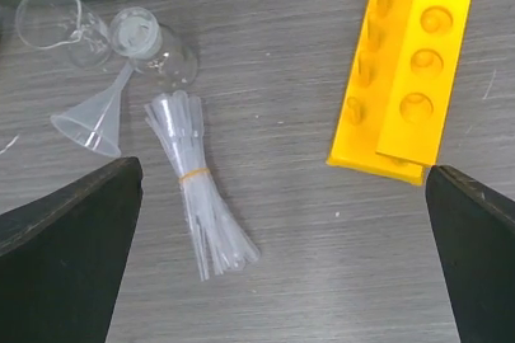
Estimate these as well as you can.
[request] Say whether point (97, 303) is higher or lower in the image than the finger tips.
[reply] lower
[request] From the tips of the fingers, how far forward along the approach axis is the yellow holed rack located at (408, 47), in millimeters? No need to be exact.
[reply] approximately 171 millimetres
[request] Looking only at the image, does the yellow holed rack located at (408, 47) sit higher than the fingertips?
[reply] yes
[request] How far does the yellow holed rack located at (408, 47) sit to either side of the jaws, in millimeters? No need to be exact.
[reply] 82 millimetres right
